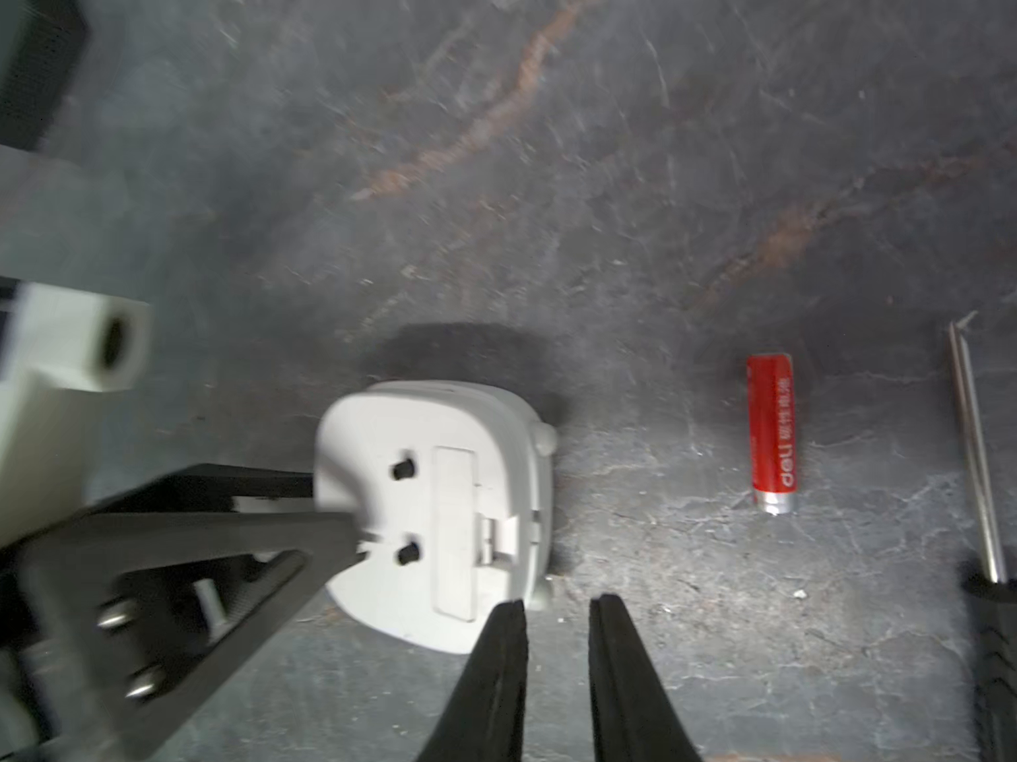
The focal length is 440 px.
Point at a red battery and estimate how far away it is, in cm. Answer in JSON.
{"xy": [772, 432], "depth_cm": 14.0}
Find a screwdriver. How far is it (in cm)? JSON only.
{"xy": [1002, 651], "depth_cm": 12.4}
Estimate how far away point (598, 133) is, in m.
0.165
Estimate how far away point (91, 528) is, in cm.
12.7
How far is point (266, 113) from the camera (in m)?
0.226
